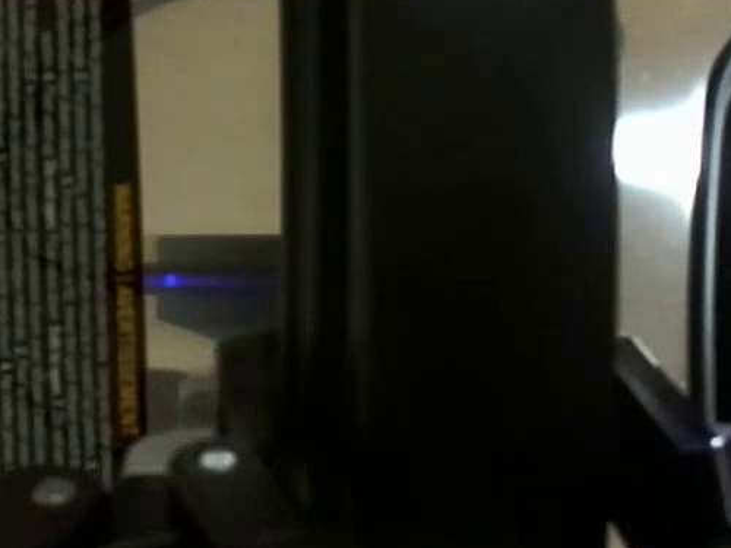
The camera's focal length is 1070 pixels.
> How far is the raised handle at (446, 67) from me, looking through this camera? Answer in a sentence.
The raised handle at (446, 67) has a depth from the camera of 141 mm.
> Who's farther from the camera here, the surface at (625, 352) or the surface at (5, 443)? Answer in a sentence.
Measured from the camera, the farther of the surface at (625, 352) and the surface at (5, 443) is the surface at (5, 443).
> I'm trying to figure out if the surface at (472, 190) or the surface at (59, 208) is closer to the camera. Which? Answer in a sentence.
In the comparison between the surface at (472, 190) and the surface at (59, 208), the closer to the camera is the surface at (472, 190).
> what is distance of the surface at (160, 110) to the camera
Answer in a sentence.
The depth of the surface at (160, 110) is 202 mm.
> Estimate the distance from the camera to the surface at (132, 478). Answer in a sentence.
The estimated depth of the surface at (132, 478) from the camera is 129 mm.
